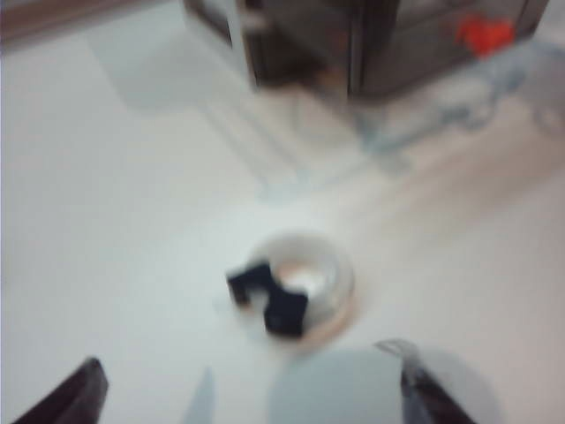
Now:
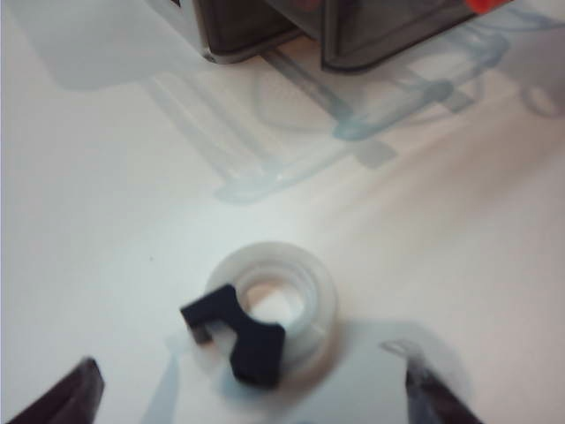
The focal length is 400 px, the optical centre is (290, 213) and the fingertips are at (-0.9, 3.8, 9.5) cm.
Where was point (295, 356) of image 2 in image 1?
[316, 315]
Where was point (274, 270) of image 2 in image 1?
[302, 251]
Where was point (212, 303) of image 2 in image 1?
[250, 270]
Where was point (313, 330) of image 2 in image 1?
[332, 297]
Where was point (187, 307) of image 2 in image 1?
[231, 272]
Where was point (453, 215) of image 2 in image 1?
[461, 219]
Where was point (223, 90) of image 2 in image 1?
[266, 111]
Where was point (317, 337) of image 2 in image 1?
[335, 303]
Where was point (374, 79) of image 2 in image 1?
[397, 103]
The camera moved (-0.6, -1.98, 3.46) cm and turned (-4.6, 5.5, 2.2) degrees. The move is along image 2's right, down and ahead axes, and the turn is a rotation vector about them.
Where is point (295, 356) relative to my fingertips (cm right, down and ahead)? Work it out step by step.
Match in image 1: (316, 315)
Lens distortion: small
Without the rotation = (316, 315) rotated by (4.6, -5.5, -2.2) degrees = (281, 281)
Shift in y = 281 − 356 = -75 px
Pixels from centre = 281 − 213 = 68 px
Depth = (focal length × move down − pixels from centre × move ahead) ÷ shift = (400 × (-1.98) − 68 × 3.46) ÷ (-75) = (-792 − 235.28) ÷ (-75) = -1027.28 ÷ (-75) = 13.7 cm
Right of the camera = (x − centre x) × depth ÷ focal length = (295 − 290) × 13.7 ÷ 400 = 0.2 cm
Down from the camera = (y − centre y) × depth ÷ focal length = (356 − 213) × 13.7 ÷ 400 = 4.9 cm
From the fingertips = (right, down, depth) − fingertips = (0.2, 4.9, 13.7) − (-0.9, 3.8, 9.5) = (1.1, 1.1, 4.2) cm
Between the fingers? no
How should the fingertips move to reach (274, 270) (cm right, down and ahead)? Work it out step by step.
Match in image 1: (302, 251)
Lens distortion: small
Without the rotation = (302, 251) rotated by (4.6, -5.5, -2.2) degrees = (264, 219)
Shift in y = 219 − 270 = -51 px
Pixels from centre = 219 − 213 = 6 px
Depth = (focal length × move down − pixels from centre × move ahead) ÷ shift = (400 × (-1.98) − 6 × 3.46) ÷ (-51) = (-792 − 20.76) ÷ (-51) = -812.76 ÷ (-51) = 15.9 cm
Right of the camera = (x − centre x) × depth ÷ focal length = (274 − 290) × 15.9 ÷ 400 = -0.6 cm
Down from the camera = (y − centre y) × depth ÷ focal length = (270 − 213) × 15.9 ÷ 400 = 2.3 cm
From the fingertips = (right, down, depth) − fingertips = (-0.6, 2.3, 15.9) − (-0.9, 3.8, 9.5) = (0.3, -1.5, 6.4) cm
Between the fingers? no
